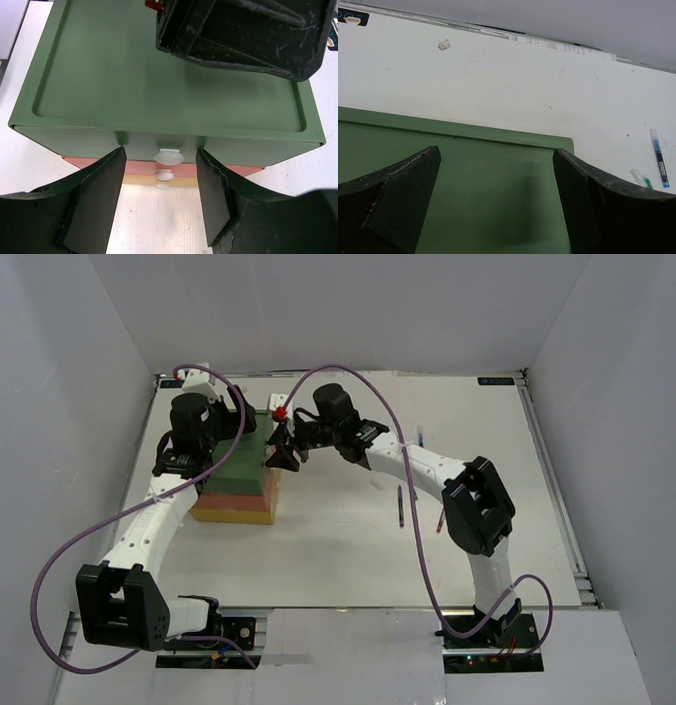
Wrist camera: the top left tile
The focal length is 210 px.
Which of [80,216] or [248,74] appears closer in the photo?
[80,216]

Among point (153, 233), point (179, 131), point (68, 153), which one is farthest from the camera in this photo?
point (153, 233)

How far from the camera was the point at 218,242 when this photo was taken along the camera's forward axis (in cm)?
8.6

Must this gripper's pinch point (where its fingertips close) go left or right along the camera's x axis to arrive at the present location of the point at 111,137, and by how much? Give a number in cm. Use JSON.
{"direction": "left", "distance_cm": 2.9}

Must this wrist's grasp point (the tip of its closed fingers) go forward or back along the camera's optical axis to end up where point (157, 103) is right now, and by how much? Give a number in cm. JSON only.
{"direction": "back", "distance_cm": 2.3}

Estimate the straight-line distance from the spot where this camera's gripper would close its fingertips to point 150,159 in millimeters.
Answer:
31

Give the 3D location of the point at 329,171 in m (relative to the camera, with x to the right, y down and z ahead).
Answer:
(0.271, 0.069, 0.345)

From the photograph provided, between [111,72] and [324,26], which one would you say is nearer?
[324,26]

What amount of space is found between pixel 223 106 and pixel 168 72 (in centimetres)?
4.2

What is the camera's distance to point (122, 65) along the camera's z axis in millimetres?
136

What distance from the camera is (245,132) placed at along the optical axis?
121mm

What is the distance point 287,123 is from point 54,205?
12.7cm

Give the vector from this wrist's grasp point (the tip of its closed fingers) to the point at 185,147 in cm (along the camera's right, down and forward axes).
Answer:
(1.7, -0.5, -0.9)

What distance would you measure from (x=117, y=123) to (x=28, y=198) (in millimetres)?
70

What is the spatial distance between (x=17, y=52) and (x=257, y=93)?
1.491 feet

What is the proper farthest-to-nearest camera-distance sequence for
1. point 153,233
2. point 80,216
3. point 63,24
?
point 153,233 > point 63,24 > point 80,216

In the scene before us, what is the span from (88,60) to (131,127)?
0.057 m

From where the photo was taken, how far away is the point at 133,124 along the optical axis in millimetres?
119

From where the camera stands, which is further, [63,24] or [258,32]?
[63,24]

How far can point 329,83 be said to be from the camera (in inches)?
16.35

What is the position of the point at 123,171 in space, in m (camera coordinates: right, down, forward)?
(-0.032, 0.029, 0.145)

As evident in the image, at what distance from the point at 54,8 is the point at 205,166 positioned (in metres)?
0.155

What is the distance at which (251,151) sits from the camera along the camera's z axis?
14.3 centimetres

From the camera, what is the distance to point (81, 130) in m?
0.119

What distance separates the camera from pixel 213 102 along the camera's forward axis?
129 millimetres

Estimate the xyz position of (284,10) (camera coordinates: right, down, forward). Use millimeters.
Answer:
(42, -43, 74)

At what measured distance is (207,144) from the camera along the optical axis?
131mm
